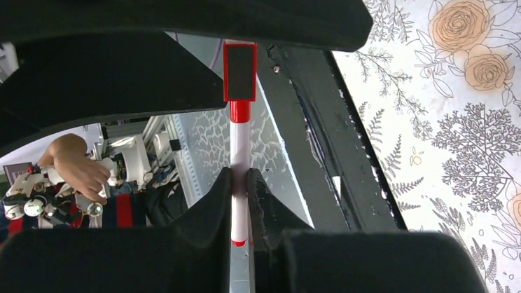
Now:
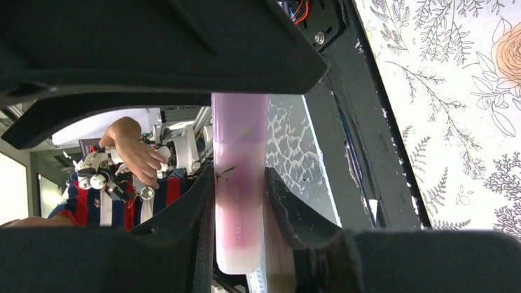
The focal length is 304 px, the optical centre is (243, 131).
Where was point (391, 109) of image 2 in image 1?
[347, 89]
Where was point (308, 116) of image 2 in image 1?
[267, 107]
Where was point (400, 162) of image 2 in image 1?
[359, 136]
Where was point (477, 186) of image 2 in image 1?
[427, 145]
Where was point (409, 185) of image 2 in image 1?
[368, 156]
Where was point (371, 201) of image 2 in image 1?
[334, 178]
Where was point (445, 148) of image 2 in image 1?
[397, 117]
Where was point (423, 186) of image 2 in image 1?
[381, 155]
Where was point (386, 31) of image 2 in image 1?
hidden
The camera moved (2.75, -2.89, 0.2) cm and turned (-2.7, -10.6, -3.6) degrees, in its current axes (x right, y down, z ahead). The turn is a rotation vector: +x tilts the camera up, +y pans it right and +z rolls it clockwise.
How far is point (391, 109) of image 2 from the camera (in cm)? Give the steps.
Match in image 1: (347, 89)
Lens distortion: small
With the camera's turn undone = (347, 89) rotated by (2.7, 10.6, 3.6) degrees = (419, 79)
Parallax in y = 79 − 109 = -30 px
Pixels from centre = 79 − 131 = -52 px
Depth = (focal length × move down − pixels from centre × move ahead) / parallax = (304 × (-2.89) − (-52) × 0.2) / (-30) = (-878.56 − (-10.4)) / (-30) = -868.16 / (-30) = 28.9 cm
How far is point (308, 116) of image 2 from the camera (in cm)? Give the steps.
Match in image 1: (267, 107)
Lens distortion: small
With the camera's turn undone = (267, 107) rotated by (2.7, 10.6, 3.6) degrees = (327, 95)
Parallax in y = 95 − 116 = -21 px
Pixels from centre = 95 − 131 = -36 px
Depth = (focal length × move down − pixels from centre × move ahead) / parallax = (304 × (-2.89) − (-36) × 0.2) / (-21) = (-878.56 − (-7.2)) / (-21) = -871.36 / (-21) = 41.5 cm
